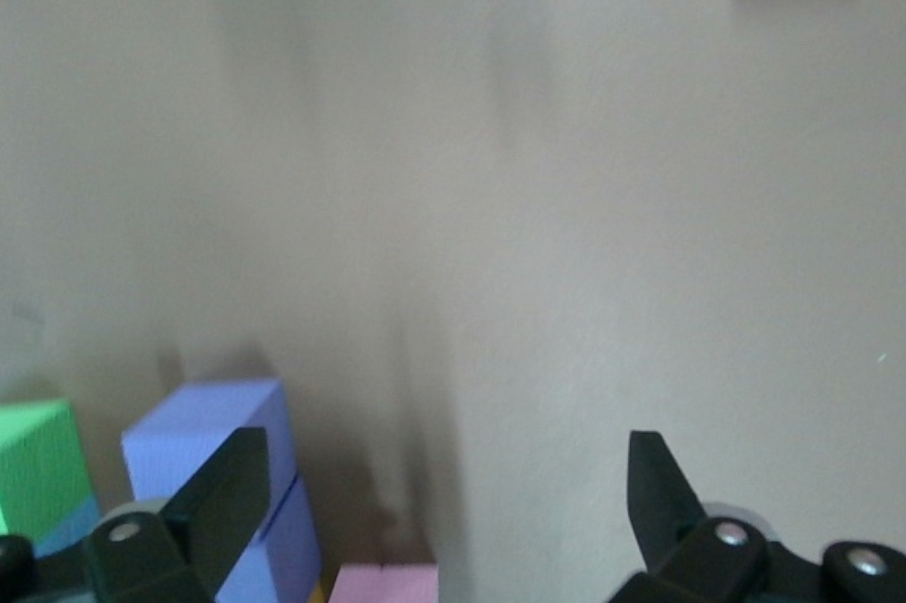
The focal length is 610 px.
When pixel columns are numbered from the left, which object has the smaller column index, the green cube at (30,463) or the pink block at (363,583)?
the green cube
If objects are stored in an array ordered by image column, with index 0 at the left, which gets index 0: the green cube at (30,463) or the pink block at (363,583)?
the green cube
